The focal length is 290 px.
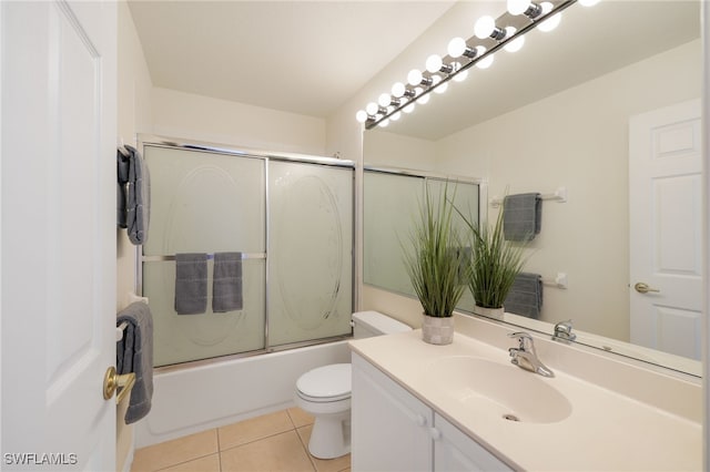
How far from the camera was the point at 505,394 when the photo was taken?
1.06 metres

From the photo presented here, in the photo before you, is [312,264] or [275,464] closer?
[275,464]

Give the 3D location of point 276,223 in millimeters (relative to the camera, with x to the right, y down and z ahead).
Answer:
(-583, -95, 2172)

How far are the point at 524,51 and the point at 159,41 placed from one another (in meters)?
2.05

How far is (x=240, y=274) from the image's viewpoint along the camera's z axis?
2020mm

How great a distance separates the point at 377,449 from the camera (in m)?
1.09

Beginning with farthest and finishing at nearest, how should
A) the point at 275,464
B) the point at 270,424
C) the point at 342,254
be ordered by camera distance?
the point at 342,254 > the point at 270,424 > the point at 275,464

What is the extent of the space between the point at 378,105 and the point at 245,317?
5.84 feet

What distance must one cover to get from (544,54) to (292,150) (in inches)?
85.7

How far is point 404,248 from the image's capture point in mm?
1851

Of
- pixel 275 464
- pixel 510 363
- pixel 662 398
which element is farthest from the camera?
pixel 275 464

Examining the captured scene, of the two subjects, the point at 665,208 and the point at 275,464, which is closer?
the point at 665,208

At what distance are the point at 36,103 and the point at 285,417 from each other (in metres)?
2.15

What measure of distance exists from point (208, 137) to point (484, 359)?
8.49ft

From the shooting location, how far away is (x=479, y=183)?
4.53ft

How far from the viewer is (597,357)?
0.95 metres

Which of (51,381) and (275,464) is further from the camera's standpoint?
(275,464)

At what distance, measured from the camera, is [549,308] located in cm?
113

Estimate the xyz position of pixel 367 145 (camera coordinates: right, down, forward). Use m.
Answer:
(0.10, -0.70, 2.25)

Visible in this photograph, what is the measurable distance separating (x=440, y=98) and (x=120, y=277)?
1857 millimetres

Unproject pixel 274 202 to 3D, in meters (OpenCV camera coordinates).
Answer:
(-0.60, -0.25, 2.16)

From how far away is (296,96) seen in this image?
8.23 feet

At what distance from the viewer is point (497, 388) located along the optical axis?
1089mm
